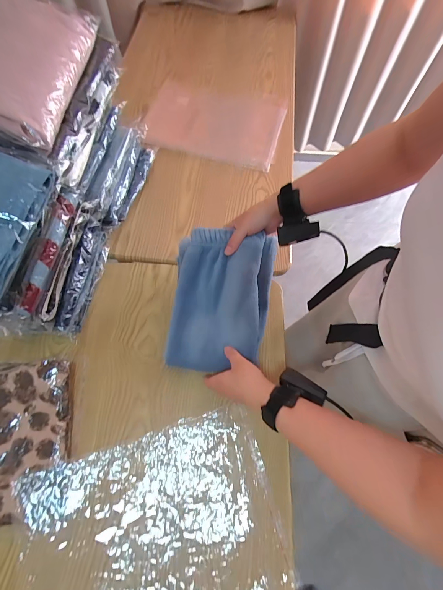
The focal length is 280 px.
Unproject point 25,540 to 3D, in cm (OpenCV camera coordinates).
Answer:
(-30.3, 37.9, 42.5)

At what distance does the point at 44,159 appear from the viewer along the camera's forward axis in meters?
0.42

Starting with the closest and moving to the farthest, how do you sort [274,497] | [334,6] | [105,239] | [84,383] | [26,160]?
[26,160]
[274,497]
[84,383]
[105,239]
[334,6]

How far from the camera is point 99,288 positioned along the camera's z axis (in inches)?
23.63

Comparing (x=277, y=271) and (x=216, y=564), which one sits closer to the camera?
(x=216, y=564)

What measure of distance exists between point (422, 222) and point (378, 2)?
1.48m

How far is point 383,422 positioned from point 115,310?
1.700ft

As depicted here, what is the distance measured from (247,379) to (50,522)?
15.03 inches

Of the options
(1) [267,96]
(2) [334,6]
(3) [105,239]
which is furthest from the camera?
(2) [334,6]

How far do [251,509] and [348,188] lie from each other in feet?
1.78

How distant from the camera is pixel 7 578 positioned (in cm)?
41.6

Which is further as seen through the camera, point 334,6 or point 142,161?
point 334,6

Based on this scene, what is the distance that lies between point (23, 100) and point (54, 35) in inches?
4.75

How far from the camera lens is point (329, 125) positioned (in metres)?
1.56

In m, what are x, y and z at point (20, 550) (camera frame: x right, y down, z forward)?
(-0.307, 0.391, 0.423)

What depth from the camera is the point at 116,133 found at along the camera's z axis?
614mm

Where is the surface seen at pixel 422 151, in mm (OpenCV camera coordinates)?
(263, -187, 361)

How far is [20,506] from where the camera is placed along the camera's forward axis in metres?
0.43

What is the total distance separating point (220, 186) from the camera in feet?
2.34

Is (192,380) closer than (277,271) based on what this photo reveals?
Yes

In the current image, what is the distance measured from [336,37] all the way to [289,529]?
5.528ft

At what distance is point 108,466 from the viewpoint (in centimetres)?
47.3

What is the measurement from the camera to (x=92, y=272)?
588 mm
